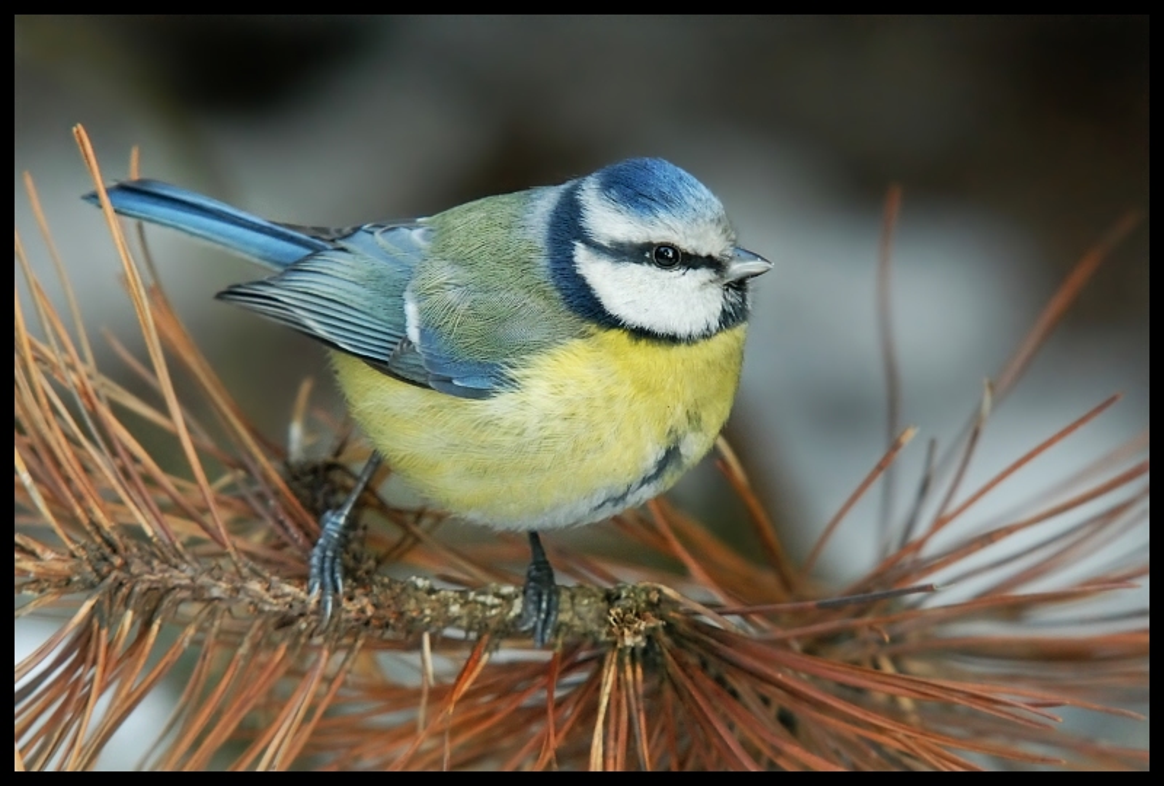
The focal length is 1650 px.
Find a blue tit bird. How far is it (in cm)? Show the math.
Pixel: (511, 345)
Opposite edges: (92, 200), (738, 374)
Size in pixels = sqrt((738 - 92)**2 + (374 - 200)**2) = 669 px
Physical size ~ 10.2 cm
Depth = focal length * physical size / size in pixels = 1650 * 10.2 / 669 = 25.2 cm
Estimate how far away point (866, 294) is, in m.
0.375
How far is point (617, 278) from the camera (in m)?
0.255
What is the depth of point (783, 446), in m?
0.358
